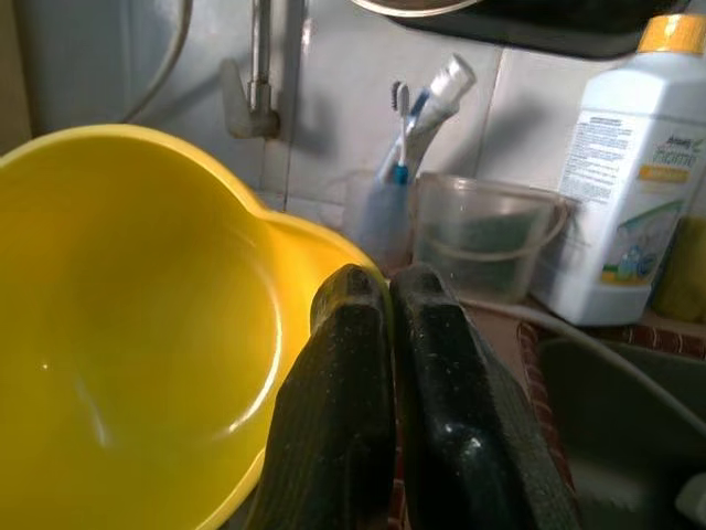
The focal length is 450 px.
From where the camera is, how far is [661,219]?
0.330 metres

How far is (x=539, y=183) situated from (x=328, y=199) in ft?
0.697

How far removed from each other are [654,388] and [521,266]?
0.144 meters

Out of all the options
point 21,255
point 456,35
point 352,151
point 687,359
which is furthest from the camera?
point 352,151

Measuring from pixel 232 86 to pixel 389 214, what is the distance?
0.179 m

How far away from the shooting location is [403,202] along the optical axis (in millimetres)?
399

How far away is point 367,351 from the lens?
64mm

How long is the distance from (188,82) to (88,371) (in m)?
0.399

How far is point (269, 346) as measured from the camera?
5.93 inches

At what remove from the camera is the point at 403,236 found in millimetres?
413

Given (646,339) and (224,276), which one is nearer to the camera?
(224,276)

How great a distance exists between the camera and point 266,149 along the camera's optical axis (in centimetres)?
47.4

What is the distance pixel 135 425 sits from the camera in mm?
148

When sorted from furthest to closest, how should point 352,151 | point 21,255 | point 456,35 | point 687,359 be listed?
point 352,151 → point 456,35 → point 687,359 → point 21,255

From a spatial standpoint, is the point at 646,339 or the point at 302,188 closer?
the point at 646,339

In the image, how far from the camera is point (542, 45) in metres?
0.383

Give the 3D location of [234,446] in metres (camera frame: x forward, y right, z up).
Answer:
(0.140, -0.038, -0.059)

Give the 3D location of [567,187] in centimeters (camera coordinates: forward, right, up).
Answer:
(36.3, 17.5, 6.1)

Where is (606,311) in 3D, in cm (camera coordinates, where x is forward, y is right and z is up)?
(35.3, 20.1, -4.0)

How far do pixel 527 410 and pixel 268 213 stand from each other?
0.224 ft

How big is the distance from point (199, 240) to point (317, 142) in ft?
1.093

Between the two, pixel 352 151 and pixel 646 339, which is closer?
pixel 646 339

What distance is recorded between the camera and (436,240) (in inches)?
13.81
